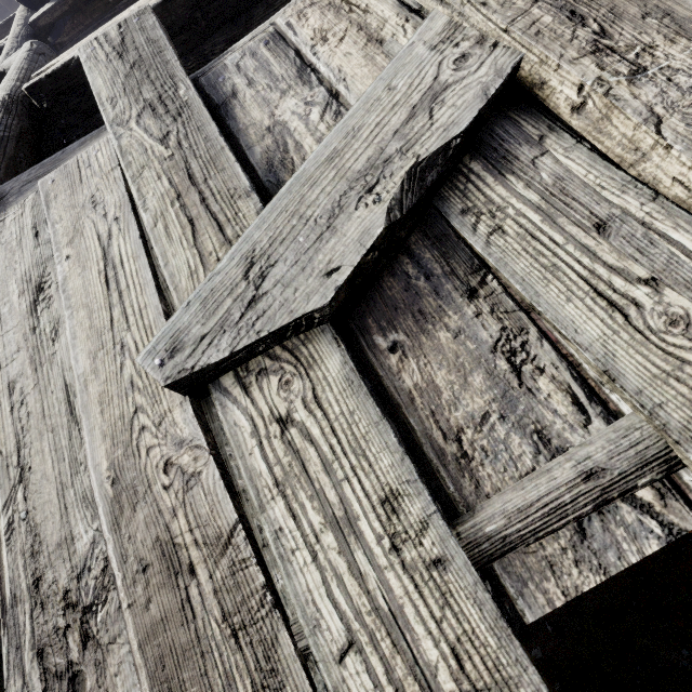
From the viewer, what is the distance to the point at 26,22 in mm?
5926

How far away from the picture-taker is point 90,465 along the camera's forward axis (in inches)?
49.2

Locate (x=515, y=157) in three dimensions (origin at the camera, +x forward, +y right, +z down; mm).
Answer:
(1146, 561, -625)

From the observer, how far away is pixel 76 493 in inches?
49.2

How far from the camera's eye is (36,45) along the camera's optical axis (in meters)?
4.48

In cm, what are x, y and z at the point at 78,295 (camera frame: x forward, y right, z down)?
(152, -118, -22)

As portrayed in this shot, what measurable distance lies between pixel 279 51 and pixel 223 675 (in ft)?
8.07

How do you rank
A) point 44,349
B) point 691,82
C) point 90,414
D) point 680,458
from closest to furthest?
1. point 680,458
2. point 691,82
3. point 90,414
4. point 44,349

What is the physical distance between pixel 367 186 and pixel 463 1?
0.84 metres

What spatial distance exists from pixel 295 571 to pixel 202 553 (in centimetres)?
31

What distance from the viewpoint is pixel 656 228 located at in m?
0.95

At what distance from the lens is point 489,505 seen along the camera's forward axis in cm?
90

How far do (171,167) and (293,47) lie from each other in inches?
33.8

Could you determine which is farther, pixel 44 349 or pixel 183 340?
pixel 44 349

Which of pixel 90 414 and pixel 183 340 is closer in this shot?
pixel 183 340

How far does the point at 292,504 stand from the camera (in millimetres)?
1002

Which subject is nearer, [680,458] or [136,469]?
[680,458]

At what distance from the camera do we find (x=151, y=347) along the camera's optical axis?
1204 millimetres

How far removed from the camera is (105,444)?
125cm

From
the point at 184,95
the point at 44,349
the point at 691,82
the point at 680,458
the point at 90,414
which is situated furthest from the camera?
the point at 184,95

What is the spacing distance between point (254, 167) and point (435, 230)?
86cm

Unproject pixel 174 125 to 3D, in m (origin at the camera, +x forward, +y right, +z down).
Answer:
(1.59, -0.79, -1.01)

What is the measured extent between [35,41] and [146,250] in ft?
19.1
